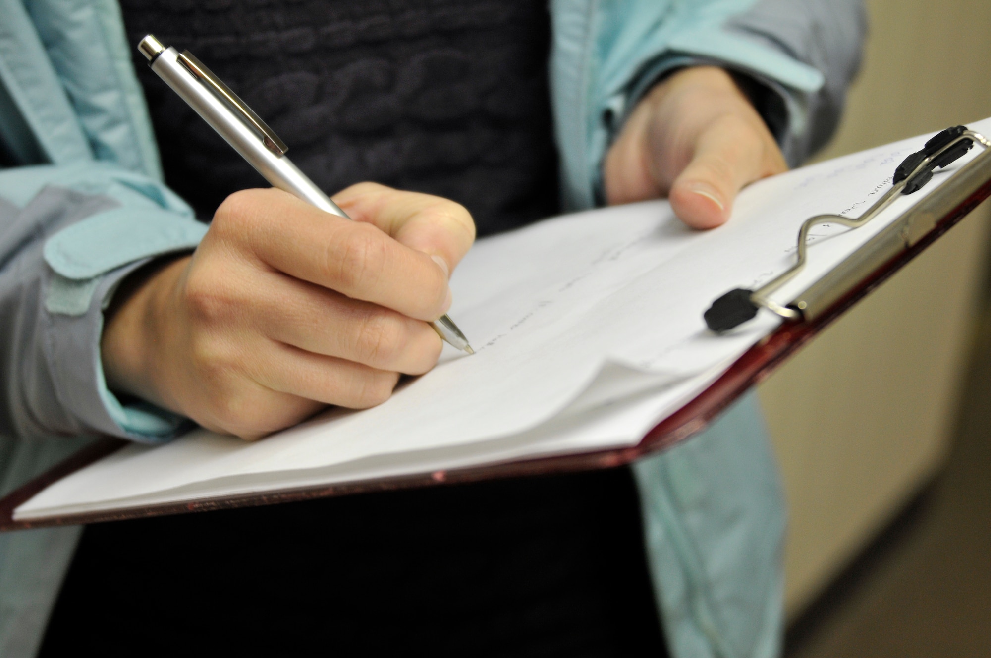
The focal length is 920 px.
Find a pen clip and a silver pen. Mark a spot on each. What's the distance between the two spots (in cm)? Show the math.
Pen clip: pixel (233, 101), depth ≈ 26.9 cm
Silver pen: pixel (250, 138), depth ≈ 26.8 cm
Offset across the image ≈ 1.3 cm
Depth offset = 26.9 - 26.8 = 0.1 cm
Straight-line distance = sqrt(offset across the image^2 + depth offset^2) = sqrt(1.3^2 + 0.1^2) = 1.3 cm
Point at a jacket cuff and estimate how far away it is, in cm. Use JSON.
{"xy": [94, 287], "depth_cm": 28.2}
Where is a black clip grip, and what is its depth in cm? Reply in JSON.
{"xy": [935, 161], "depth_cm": 26.7}
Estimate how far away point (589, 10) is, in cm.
39.0
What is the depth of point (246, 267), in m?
0.250
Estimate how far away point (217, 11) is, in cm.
33.3
